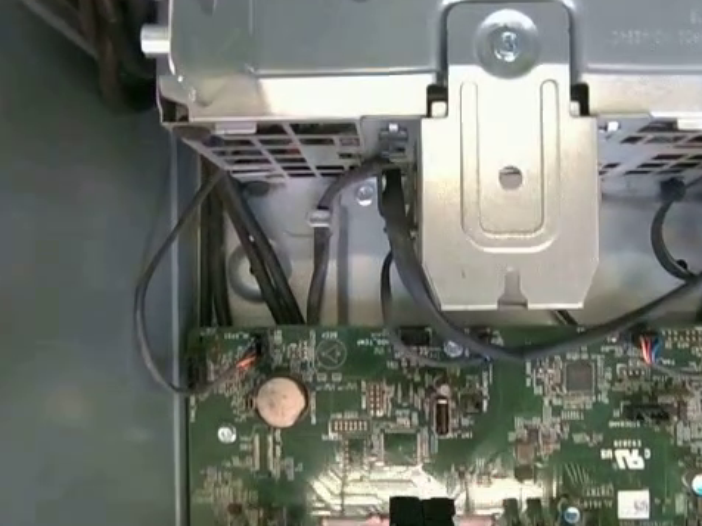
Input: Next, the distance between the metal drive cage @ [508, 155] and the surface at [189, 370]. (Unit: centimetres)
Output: Around 15.1cm
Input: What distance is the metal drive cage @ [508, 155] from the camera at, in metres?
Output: Around 0.159m
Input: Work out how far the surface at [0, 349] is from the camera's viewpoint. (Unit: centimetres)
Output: Around 12.9cm
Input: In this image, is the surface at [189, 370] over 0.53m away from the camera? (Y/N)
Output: N
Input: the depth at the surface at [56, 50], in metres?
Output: Around 0.160m
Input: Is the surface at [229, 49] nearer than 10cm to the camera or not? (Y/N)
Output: N
